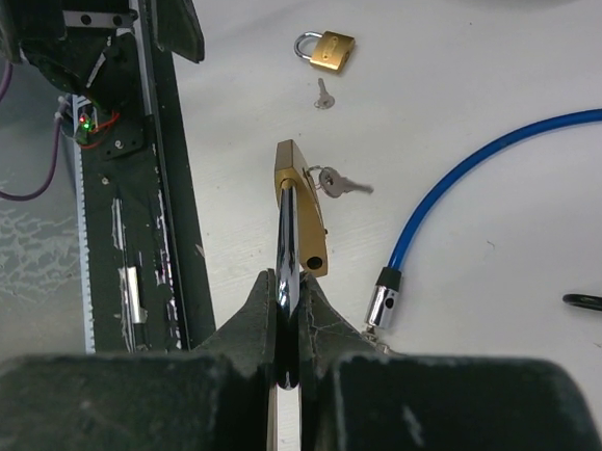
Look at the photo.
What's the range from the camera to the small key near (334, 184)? 18.3in
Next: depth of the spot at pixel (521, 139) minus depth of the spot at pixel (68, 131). -6.3in
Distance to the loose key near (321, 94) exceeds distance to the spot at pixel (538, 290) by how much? 4.4in
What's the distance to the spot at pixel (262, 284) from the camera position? 5.0in
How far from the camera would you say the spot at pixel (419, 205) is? 16.8in
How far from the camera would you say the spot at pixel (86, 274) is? 20.2in
